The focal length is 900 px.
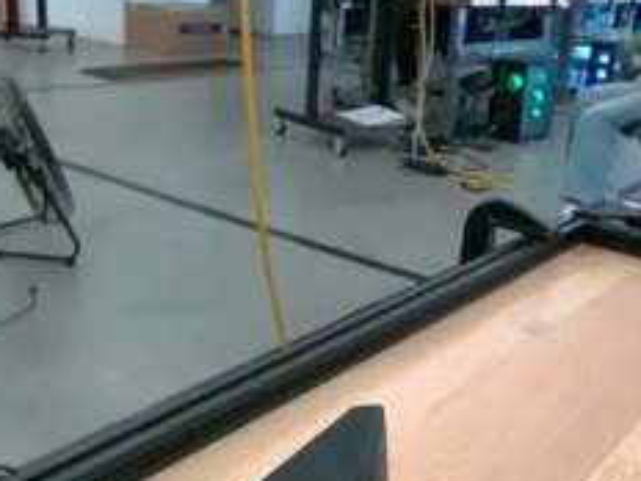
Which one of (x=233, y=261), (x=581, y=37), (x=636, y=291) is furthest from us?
(x=581, y=37)

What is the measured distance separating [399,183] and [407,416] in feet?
12.002

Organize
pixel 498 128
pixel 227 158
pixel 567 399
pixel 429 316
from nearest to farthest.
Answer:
1. pixel 567 399
2. pixel 429 316
3. pixel 227 158
4. pixel 498 128

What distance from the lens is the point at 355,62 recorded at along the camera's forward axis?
5642mm

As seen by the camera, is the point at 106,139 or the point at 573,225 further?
the point at 106,139

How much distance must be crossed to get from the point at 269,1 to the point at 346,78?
1.522 m

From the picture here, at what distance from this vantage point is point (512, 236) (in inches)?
29.26

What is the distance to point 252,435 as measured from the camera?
0.438 m

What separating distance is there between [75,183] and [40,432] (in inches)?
75.68

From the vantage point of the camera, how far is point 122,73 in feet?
19.697

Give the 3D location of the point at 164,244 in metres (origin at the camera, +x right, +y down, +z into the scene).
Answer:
(-0.520, 0.017, 3.153)

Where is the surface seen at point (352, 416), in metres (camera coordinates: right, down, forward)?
(0.004, 0.020, 0.101)

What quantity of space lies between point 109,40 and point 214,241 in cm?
407.3

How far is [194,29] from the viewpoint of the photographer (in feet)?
21.884

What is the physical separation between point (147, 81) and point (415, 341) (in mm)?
5538

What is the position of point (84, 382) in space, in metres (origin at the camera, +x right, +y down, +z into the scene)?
(-0.555, 0.342, 2.210)

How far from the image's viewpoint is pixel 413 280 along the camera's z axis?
2.965 metres

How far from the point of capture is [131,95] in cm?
542.5

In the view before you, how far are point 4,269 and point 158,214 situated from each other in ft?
2.339

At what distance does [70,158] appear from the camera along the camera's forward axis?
406.7 centimetres

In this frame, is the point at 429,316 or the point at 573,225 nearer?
the point at 429,316

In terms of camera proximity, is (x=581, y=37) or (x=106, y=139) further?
(x=581, y=37)

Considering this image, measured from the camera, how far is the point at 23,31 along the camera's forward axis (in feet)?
21.924
